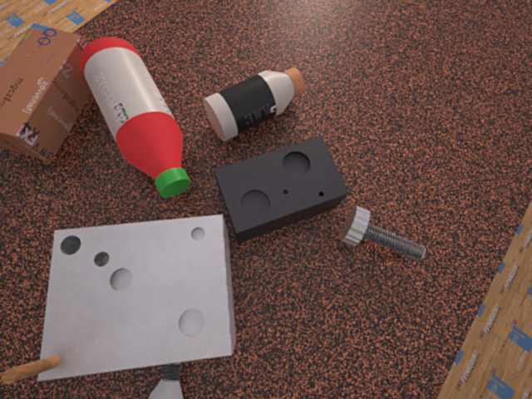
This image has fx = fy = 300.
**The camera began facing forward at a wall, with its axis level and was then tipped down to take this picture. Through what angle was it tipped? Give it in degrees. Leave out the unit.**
71

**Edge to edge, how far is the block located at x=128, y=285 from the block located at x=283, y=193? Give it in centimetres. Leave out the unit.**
0.6

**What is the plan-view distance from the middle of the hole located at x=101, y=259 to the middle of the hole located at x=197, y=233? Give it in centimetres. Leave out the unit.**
7.1

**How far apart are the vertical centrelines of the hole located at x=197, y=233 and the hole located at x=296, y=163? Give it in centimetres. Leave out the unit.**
10.8

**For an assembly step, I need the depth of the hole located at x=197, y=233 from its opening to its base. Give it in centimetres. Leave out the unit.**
0.5

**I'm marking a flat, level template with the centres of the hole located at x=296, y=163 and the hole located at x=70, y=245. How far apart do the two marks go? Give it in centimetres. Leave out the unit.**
19.2

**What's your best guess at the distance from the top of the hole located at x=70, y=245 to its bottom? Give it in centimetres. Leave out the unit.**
1.9

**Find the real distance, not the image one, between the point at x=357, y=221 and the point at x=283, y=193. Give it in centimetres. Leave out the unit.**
7.3

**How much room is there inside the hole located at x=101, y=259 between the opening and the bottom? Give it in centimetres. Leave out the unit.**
1.3

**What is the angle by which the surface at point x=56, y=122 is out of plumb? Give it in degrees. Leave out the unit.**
0

